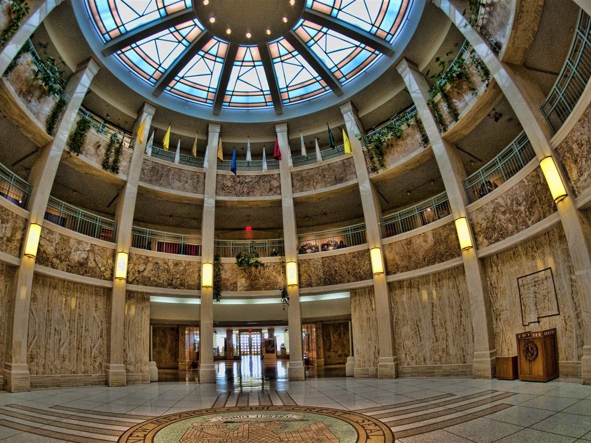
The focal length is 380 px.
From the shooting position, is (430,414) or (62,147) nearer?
(430,414)

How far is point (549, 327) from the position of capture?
10.3 m

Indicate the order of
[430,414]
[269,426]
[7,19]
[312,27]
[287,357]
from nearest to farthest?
1. [269,426]
2. [430,414]
3. [7,19]
4. [312,27]
5. [287,357]

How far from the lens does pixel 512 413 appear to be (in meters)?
5.96

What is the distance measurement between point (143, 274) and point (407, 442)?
39.8 ft

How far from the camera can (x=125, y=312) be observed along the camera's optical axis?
13.7 metres

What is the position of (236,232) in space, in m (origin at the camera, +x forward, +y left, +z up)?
(19.67, 3.16, -0.56)

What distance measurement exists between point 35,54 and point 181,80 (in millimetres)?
5978

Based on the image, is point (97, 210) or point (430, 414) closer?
point (430, 414)

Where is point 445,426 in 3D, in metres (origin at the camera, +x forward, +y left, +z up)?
(5.35, -2.01, -2.79)

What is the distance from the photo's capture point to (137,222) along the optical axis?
17.6 metres

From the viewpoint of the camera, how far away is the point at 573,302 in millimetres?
9882

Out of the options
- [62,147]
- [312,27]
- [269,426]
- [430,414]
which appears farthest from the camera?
[312,27]

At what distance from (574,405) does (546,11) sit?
881 centimetres

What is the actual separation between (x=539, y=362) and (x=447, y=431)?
5917 millimetres

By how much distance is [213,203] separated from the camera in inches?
640

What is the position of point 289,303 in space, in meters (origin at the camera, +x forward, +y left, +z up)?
(15.51, 0.31, -3.35)

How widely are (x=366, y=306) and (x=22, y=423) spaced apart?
1191 cm

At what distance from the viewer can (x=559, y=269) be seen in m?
10.2

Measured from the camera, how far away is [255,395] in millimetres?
9079

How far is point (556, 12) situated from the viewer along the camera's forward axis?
9.71m

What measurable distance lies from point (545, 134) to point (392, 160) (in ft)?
19.6
